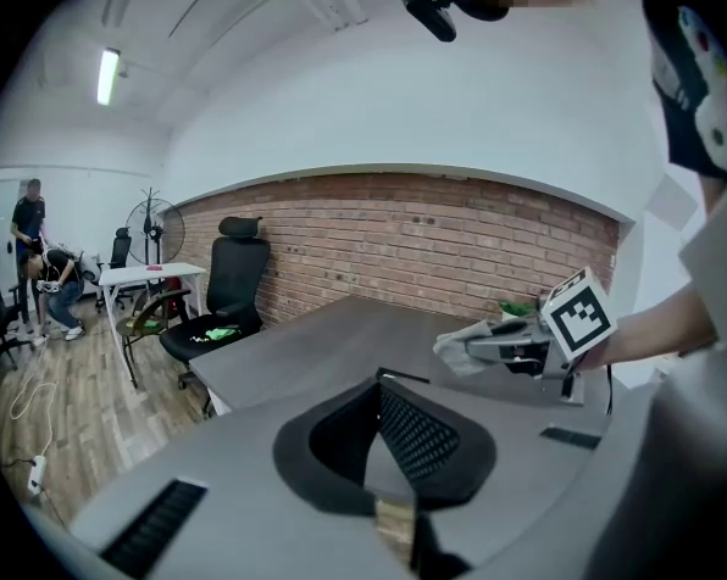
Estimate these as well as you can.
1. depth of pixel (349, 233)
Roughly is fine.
Its depth is about 100 centimetres.
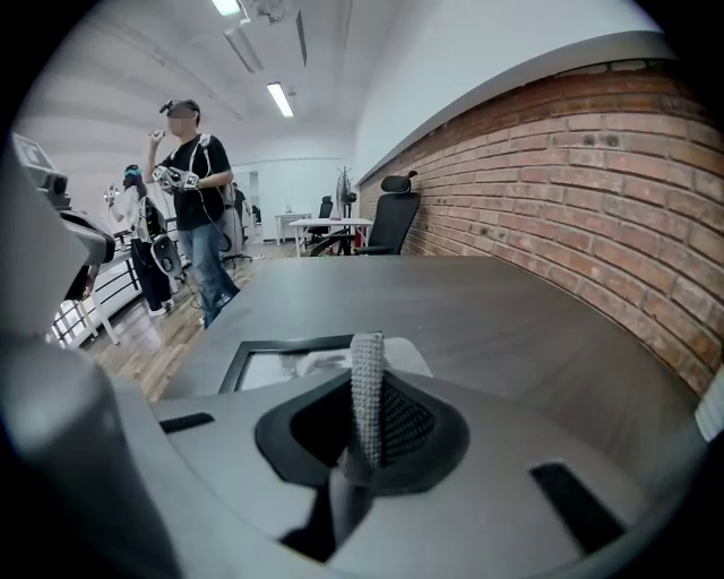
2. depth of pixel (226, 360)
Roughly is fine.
Its depth is about 14 centimetres.
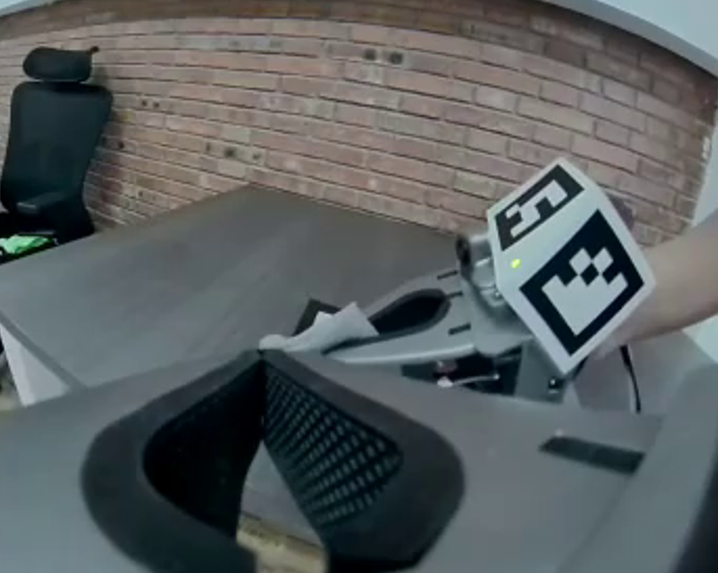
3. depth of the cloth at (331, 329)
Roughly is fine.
Its depth is about 22 centimetres.
